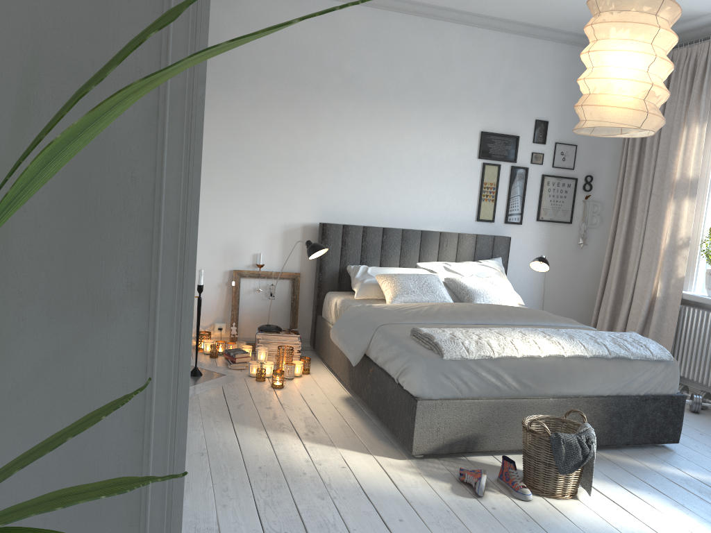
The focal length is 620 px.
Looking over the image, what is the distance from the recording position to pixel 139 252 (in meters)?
1.03

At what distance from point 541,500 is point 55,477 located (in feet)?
7.35

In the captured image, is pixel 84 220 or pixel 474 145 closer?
pixel 84 220

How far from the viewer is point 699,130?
4.61 metres

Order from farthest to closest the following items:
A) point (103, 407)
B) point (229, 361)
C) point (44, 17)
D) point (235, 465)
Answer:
point (229, 361) → point (235, 465) → point (44, 17) → point (103, 407)

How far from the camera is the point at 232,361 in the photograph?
435cm

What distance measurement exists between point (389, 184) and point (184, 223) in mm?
4127

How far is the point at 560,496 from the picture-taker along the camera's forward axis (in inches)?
108

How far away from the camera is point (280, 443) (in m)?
3.09

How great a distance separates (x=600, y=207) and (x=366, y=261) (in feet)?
7.74

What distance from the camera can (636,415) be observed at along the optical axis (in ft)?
11.1

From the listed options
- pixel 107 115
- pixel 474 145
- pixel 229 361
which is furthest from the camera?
pixel 474 145

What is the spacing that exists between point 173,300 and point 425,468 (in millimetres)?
2181

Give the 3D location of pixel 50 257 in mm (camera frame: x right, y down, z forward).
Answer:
(-491, -33, 990)

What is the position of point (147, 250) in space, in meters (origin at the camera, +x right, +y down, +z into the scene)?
(-0.35, -0.05, 1.03)

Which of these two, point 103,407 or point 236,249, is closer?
point 103,407

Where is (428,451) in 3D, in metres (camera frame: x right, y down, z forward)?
(0.36, 0.85, 3.02)

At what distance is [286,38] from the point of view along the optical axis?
15.3ft

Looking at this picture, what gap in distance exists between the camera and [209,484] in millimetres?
2607

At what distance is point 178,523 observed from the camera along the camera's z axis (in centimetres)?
111

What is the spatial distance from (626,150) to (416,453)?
3.66 meters

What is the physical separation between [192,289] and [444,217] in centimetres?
436

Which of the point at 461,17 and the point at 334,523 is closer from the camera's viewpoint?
the point at 334,523
